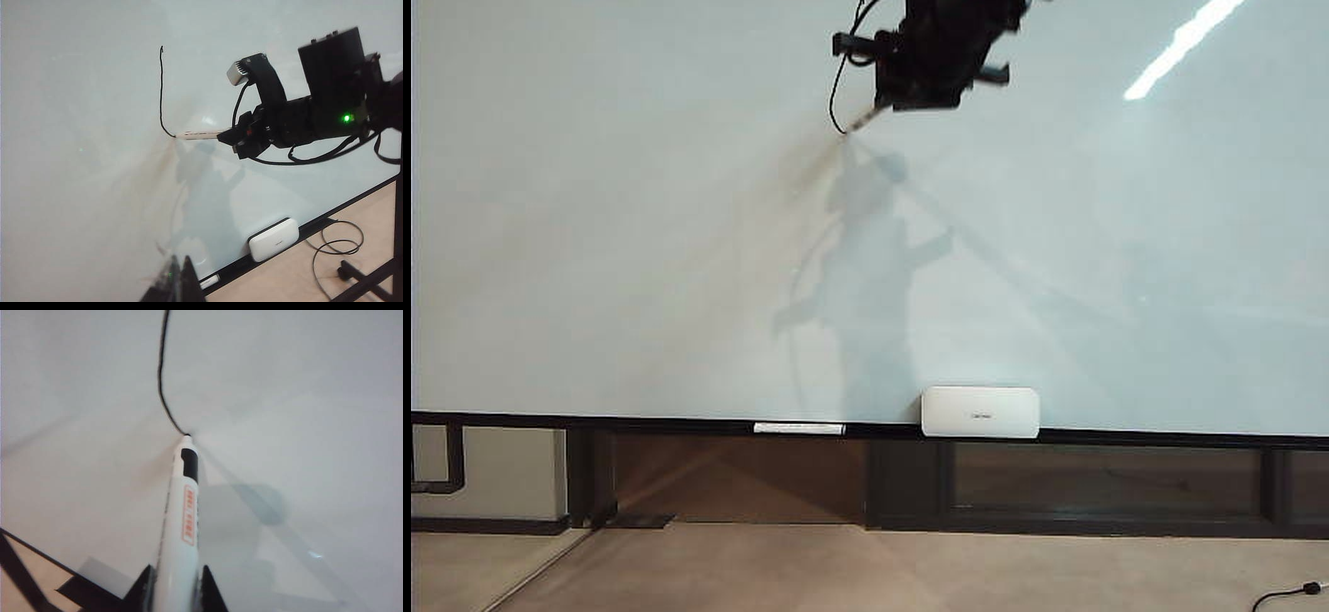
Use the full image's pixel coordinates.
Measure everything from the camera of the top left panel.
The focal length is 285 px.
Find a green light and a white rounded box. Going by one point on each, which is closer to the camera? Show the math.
Green light: pixel (345, 117), depth: about 29.5 cm
White rounded box: pixel (274, 239), depth: about 65.9 cm
Comparison: 29.5 < 65.9
Closer to the camera: green light
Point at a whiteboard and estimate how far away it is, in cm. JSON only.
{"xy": [82, 158], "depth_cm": 46.9}
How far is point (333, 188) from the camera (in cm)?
73.3
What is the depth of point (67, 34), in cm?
41.3
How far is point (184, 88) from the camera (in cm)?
50.3
